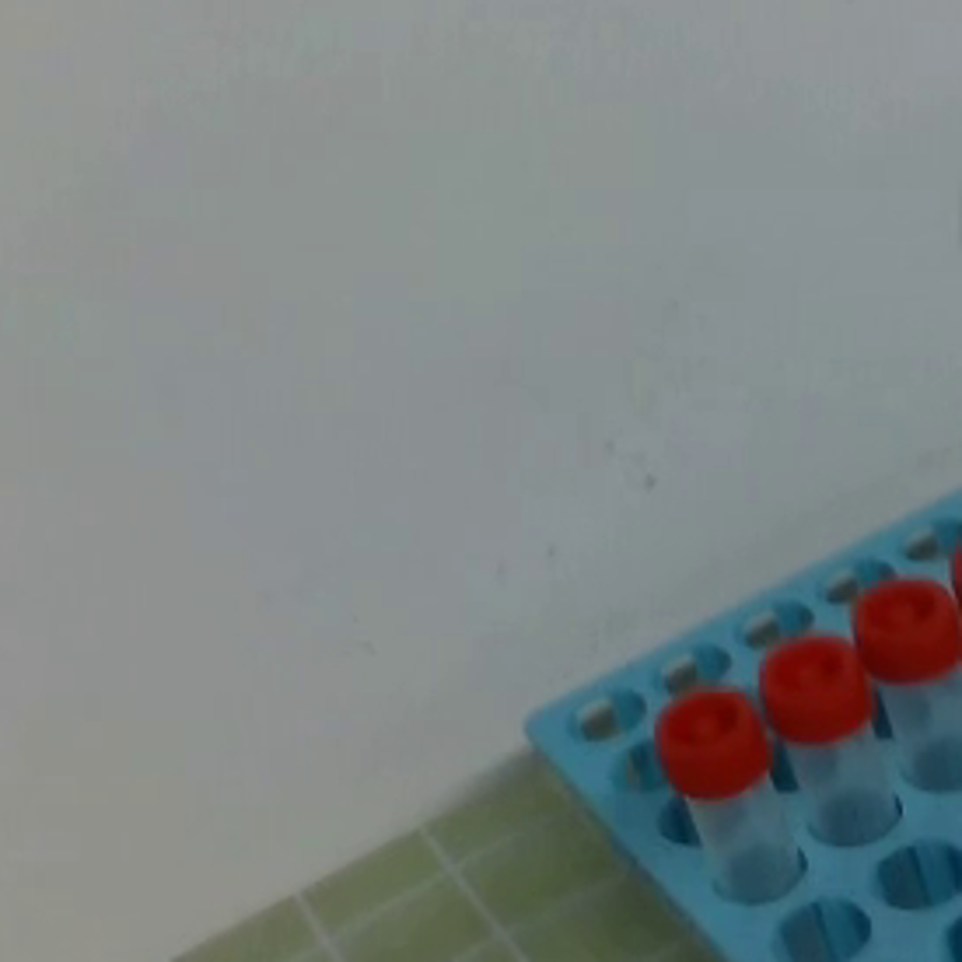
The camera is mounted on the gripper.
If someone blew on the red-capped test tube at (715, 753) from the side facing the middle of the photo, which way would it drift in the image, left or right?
right

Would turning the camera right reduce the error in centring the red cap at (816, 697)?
yes

